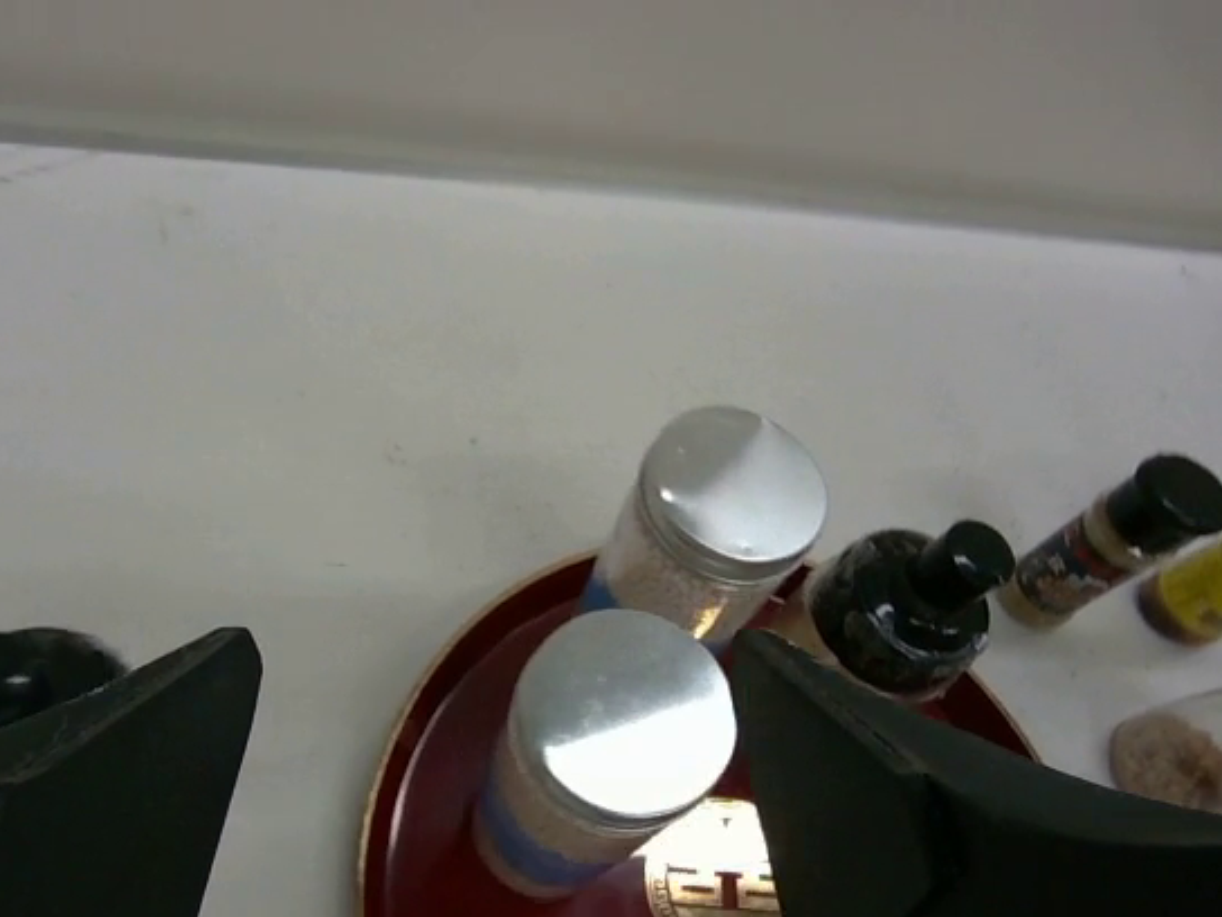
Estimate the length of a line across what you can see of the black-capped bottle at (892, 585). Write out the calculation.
True span ≈ 5.8 cm
Opposite edges: (841, 555), (988, 641)
Span in the image = sqrt((988 - 841)^2 + (641 - 555)^2) = 170 px
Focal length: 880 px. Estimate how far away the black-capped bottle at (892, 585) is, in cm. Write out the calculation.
Depth = focal length * true span / span in the image = 880 * 5.8 / 170 = 30.0 cm
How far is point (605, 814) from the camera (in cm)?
21.9
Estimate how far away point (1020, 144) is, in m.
0.580
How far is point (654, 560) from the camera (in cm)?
27.9
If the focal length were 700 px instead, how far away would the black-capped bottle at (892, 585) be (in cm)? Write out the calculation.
Depth = focal length * true span / span in the image = 700 * 5.8 / 170 = 23.9 cm
